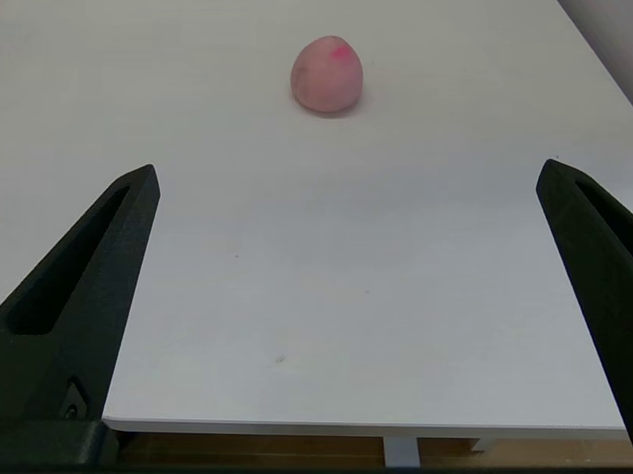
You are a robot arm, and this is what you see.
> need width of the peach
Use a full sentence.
The true width of the peach is 5.9 centimeters.
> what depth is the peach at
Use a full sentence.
The camera's distance to the peach comes out to 38.9 centimeters.
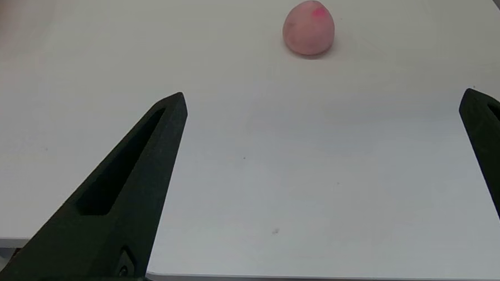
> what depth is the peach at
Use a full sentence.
The camera's distance to the peach comes out to 39.0 centimeters.
